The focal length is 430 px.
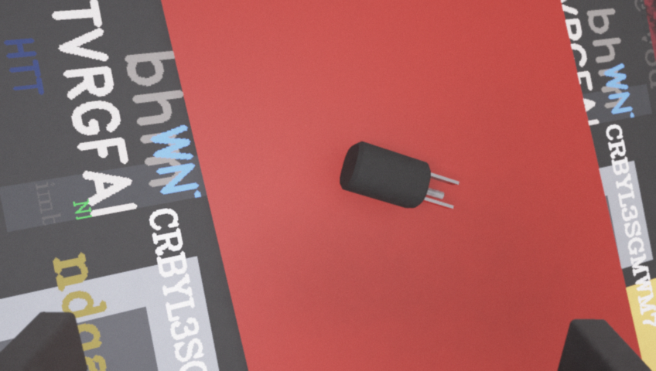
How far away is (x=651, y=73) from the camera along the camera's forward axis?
0.286m

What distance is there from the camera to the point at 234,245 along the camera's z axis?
209 mm

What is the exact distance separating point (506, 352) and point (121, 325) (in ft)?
0.674

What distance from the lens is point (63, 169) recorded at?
0.194 m

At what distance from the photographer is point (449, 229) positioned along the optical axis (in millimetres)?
239

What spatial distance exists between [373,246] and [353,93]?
8.3 cm

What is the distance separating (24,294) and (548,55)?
307 mm

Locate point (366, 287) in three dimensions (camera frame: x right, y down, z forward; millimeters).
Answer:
(20, 54, 225)

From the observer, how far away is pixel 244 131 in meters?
0.213

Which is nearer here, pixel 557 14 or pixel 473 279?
pixel 473 279

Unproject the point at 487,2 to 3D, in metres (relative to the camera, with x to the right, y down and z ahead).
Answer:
(0.095, -0.108, 0.252)

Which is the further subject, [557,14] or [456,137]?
[557,14]

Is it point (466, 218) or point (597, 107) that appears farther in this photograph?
point (597, 107)

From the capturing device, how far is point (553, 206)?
0.257m

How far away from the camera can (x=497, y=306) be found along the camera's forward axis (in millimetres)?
244

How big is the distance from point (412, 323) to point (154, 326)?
5.17 inches

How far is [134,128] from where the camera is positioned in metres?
0.202
